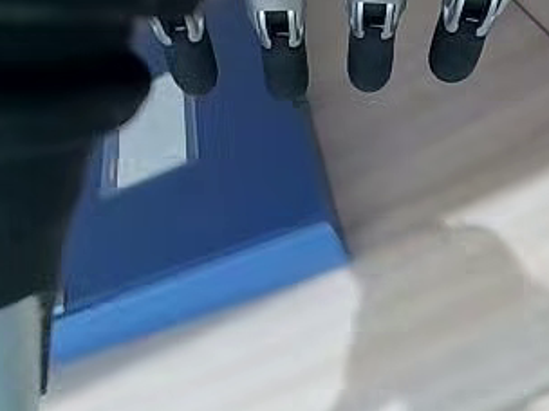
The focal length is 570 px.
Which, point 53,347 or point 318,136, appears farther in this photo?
point 318,136

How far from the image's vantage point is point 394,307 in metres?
0.270

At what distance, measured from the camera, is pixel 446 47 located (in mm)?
154

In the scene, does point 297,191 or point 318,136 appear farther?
point 318,136

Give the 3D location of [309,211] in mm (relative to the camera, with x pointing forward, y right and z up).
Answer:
(270, 16, -3)

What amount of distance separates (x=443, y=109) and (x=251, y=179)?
0.120m

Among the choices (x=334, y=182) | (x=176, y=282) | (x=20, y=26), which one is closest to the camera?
(x=20, y=26)

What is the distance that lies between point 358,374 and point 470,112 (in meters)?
0.159

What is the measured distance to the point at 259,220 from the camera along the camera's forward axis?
276 millimetres

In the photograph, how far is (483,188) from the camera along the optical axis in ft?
0.953

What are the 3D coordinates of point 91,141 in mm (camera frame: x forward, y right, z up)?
(66, -22, 8)

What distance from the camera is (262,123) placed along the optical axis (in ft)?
1.037

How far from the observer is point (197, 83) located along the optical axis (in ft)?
0.549

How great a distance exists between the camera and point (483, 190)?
0.950ft

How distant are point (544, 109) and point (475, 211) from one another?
0.072 meters

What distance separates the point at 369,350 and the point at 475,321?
0.049 m

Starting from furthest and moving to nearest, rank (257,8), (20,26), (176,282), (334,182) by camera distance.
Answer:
(334,182) > (176,282) > (257,8) > (20,26)

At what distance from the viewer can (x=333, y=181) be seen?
12.60 inches

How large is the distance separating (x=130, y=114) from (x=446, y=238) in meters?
0.237

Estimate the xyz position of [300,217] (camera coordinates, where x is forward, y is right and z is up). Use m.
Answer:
(0.269, 0.012, -0.005)

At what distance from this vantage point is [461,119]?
0.319 metres

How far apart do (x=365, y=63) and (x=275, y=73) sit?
2.6 cm

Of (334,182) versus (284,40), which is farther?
(334,182)
